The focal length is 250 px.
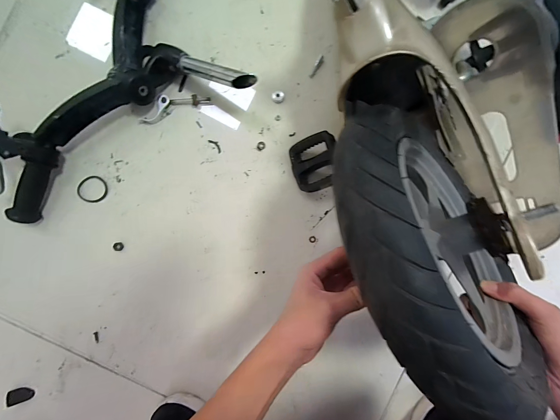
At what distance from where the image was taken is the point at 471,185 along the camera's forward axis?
40.4 cm

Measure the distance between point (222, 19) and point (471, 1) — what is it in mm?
354

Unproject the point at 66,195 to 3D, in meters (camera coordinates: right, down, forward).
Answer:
(-0.330, -0.022, 0.393)

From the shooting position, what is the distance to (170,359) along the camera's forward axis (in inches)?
15.59

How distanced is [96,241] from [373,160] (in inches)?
16.08

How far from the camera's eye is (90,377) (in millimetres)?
393

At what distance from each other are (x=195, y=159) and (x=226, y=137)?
60mm

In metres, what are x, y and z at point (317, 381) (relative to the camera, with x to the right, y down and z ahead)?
(0.060, 0.274, 0.408)

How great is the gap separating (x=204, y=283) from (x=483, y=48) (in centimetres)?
53.4

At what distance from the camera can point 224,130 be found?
399 mm

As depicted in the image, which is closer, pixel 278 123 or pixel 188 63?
pixel 188 63

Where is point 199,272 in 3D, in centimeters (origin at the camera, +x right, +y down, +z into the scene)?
(-12.7, 9.8, 40.1)

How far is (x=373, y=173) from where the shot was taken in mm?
166

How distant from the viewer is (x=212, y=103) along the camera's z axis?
0.40 metres

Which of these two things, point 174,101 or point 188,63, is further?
point 174,101

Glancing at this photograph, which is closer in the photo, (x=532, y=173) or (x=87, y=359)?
(x=532, y=173)

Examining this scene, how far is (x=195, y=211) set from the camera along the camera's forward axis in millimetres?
399

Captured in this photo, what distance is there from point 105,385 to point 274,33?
0.62m

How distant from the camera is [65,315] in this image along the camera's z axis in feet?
1.27

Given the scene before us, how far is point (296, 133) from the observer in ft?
1.33

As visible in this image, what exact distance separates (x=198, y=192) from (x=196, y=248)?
0.09 meters
